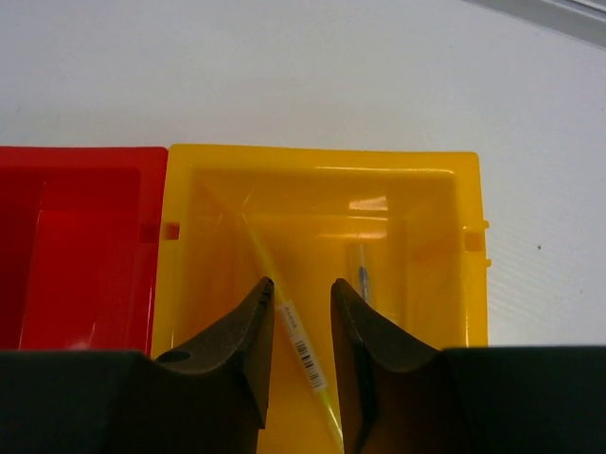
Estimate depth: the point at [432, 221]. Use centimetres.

16.0

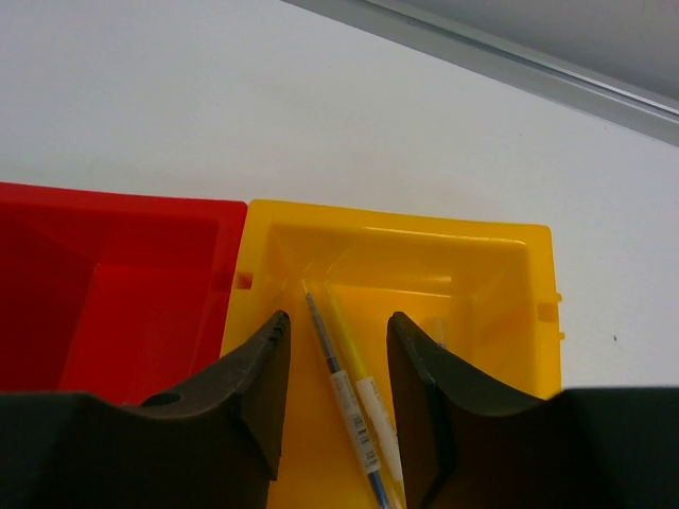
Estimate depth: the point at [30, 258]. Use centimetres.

18.8

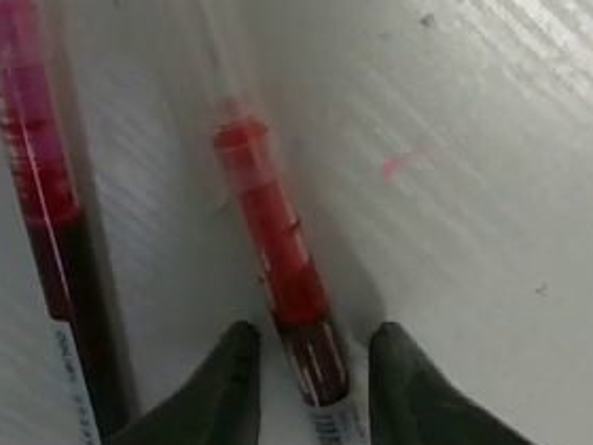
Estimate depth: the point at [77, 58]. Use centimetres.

12.8

